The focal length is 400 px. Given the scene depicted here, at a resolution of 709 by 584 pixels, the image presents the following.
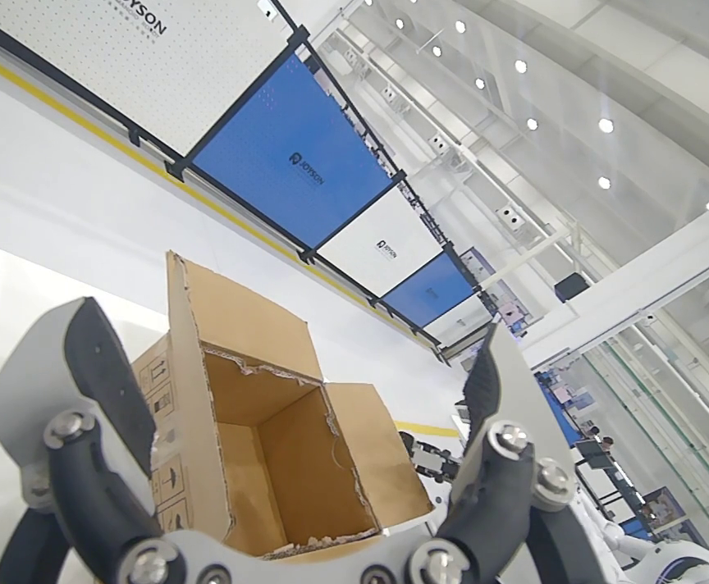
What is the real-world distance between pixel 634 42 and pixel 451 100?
9.083ft

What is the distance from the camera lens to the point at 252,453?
0.618 m

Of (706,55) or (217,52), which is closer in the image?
(217,52)

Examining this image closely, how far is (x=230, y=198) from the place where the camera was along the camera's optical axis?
108.79 inches

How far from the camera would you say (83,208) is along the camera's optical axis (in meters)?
1.517

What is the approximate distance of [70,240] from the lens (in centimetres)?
135.1

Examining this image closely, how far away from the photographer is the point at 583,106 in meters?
5.887

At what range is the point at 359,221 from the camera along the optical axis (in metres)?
3.478

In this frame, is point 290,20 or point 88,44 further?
point 290,20

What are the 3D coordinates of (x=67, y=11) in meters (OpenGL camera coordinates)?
(-1.315, 1.314, -1.617)

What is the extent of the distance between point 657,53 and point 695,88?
0.615 metres

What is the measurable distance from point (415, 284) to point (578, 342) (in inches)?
103.86

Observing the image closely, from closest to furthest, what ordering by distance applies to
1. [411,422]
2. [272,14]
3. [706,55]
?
[272,14] < [411,422] < [706,55]

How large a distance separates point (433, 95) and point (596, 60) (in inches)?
96.47

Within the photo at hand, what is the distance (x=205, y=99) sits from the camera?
7.177 feet

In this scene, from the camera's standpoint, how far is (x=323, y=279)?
3659 mm

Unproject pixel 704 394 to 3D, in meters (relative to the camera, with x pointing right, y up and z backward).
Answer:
(5.153, -1.519, -6.108)

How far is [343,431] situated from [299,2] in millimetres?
7644

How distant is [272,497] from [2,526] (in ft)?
1.231

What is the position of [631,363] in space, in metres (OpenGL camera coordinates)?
(4.457, -1.169, -6.786)

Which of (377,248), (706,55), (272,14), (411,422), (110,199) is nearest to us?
(110,199)

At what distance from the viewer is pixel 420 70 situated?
23.545 feet

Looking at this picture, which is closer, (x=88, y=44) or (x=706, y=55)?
(x=88, y=44)
